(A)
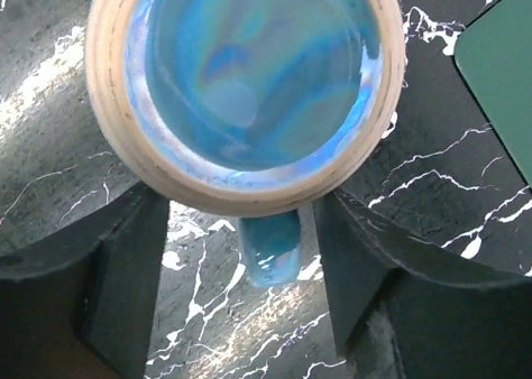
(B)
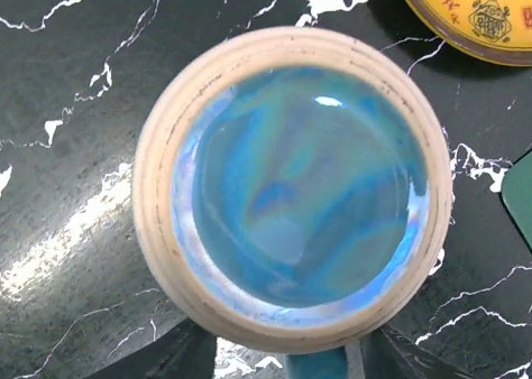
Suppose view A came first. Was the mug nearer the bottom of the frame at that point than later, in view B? No.
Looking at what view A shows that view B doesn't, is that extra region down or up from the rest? Down.
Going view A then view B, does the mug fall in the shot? Yes.
